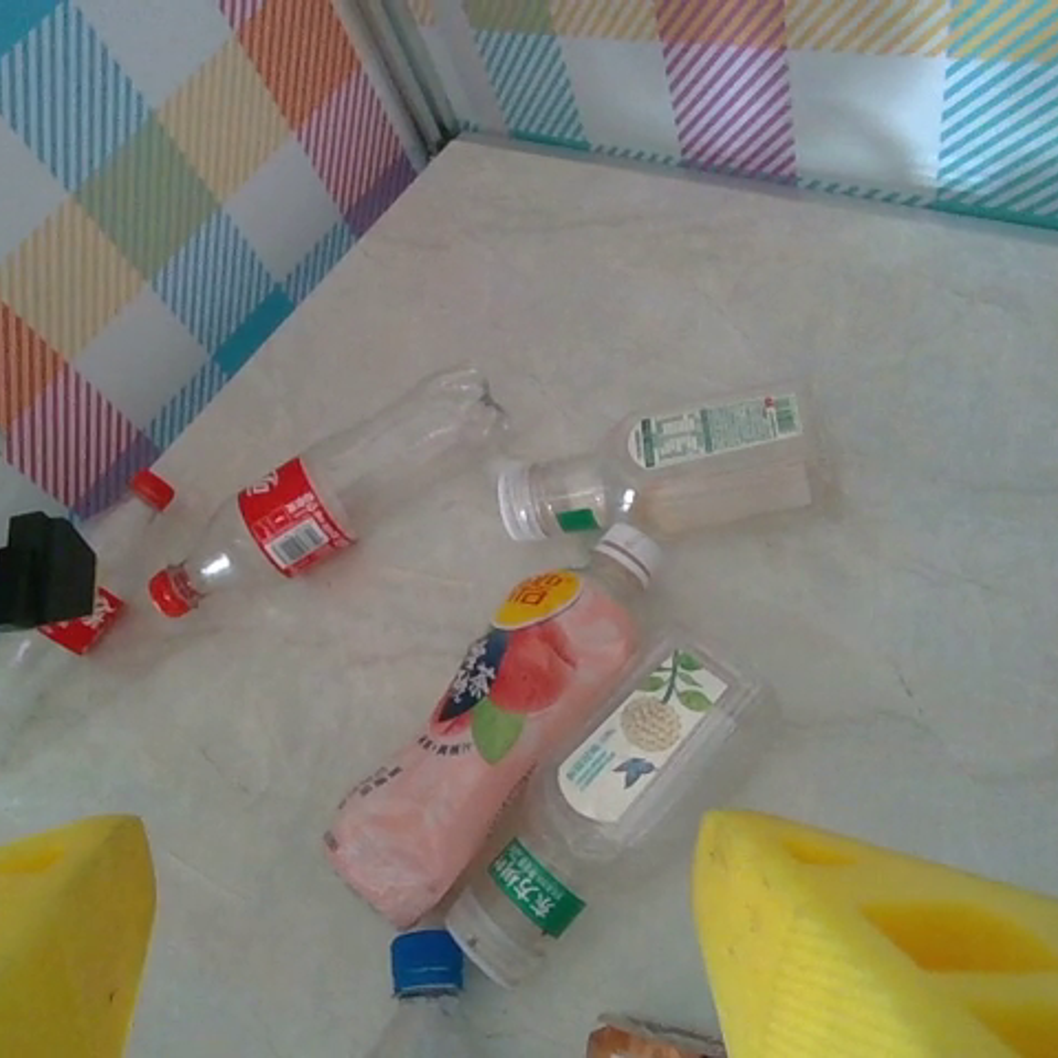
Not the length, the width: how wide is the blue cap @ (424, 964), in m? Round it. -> 0.03
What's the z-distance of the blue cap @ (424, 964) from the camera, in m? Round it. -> 0.35
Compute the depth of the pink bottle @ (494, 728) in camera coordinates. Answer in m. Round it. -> 0.37
